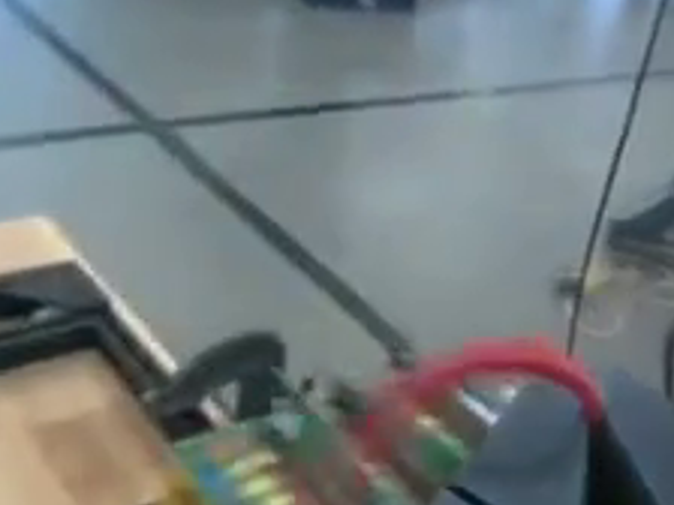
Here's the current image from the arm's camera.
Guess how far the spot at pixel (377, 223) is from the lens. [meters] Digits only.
2.7
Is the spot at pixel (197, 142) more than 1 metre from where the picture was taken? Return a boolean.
true
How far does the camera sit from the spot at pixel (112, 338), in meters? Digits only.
0.7
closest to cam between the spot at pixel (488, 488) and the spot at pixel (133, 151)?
spot at pixel (488, 488)
